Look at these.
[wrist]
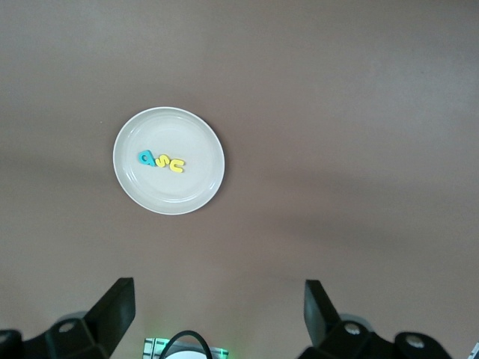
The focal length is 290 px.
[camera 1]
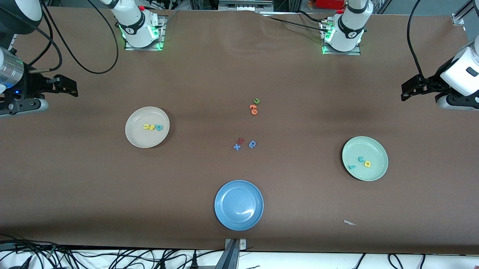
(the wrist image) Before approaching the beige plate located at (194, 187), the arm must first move 2.9 in left and 0.0 in up.
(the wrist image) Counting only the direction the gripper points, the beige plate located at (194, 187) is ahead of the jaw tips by 15.4 in.
